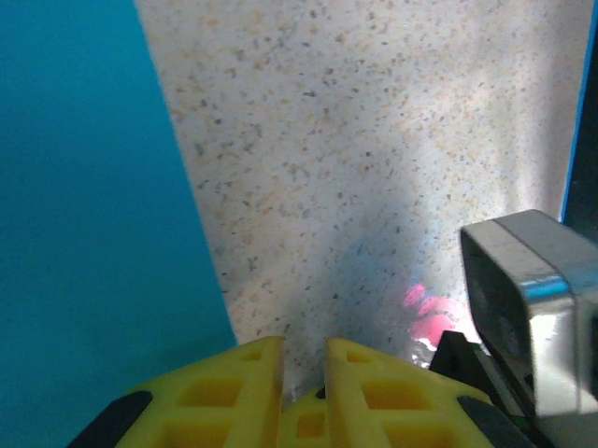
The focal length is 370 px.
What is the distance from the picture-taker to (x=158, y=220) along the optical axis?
0.087m

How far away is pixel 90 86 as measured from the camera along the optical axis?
71mm

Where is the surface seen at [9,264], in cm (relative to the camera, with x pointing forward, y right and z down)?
(6.8, -5.4, 0.8)

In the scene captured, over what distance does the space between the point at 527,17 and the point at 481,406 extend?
26.1 centimetres

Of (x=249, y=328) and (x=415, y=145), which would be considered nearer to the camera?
(x=249, y=328)

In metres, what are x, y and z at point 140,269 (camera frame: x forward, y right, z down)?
(0.086, -0.037, 0.011)

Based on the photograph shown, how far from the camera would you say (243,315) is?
0.112 m

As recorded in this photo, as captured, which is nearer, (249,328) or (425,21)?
(249,328)

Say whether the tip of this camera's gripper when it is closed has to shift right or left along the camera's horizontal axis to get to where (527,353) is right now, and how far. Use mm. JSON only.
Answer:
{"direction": "right", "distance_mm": 52}

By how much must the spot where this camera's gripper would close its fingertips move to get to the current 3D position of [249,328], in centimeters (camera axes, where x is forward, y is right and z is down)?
(2.2, -1.7, -0.1)

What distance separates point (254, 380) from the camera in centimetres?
6.8

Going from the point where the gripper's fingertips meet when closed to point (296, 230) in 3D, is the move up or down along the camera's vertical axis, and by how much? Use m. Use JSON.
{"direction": "up", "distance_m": 0.032}

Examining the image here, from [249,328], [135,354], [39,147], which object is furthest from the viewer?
[249,328]

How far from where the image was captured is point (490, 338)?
4.29 inches

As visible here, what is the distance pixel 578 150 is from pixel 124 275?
54.8 centimetres

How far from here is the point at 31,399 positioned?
7.4 centimetres

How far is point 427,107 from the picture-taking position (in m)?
0.164

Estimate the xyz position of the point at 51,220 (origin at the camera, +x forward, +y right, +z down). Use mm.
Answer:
(71, -49, -1)

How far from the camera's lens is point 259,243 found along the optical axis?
111 millimetres

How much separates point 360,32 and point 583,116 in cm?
41.7

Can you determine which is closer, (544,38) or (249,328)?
(249,328)

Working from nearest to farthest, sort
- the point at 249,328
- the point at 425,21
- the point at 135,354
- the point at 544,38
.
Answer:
the point at 135,354
the point at 249,328
the point at 425,21
the point at 544,38

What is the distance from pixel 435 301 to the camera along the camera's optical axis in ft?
0.706

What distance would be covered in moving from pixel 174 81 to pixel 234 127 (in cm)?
1.9

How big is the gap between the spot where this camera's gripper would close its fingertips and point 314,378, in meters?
0.059

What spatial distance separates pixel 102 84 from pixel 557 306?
4.07 inches
